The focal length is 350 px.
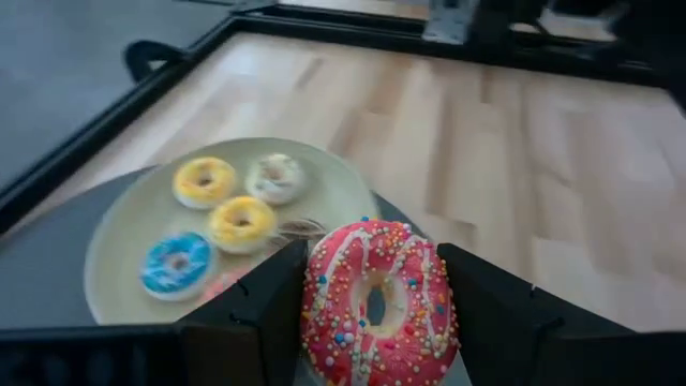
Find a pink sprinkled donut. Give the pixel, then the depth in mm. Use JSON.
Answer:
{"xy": [377, 309], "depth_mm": 92}

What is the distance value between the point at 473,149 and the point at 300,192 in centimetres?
18.0

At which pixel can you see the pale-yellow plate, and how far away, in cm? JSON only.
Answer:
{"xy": [118, 252], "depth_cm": 24.8}

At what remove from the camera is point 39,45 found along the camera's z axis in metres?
2.239

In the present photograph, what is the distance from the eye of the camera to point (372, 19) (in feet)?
1.758

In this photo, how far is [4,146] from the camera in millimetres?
1559

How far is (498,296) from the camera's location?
2.83 inches

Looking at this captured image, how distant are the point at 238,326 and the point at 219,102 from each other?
1.350 feet

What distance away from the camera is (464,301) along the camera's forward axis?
0.087 meters

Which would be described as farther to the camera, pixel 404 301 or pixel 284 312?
pixel 404 301

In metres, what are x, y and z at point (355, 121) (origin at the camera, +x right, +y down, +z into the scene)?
(0.010, -0.083, 0.385)

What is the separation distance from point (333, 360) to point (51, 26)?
3.385 metres

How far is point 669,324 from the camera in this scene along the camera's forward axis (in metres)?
0.225

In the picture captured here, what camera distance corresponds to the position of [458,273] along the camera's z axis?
0.089 metres

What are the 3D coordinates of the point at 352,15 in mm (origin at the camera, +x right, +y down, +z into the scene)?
(10, -290, 552)

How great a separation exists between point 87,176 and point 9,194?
5.8 centimetres

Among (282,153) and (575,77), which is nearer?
(282,153)

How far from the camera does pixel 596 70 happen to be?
44.1 cm

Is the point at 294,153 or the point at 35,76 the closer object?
the point at 294,153
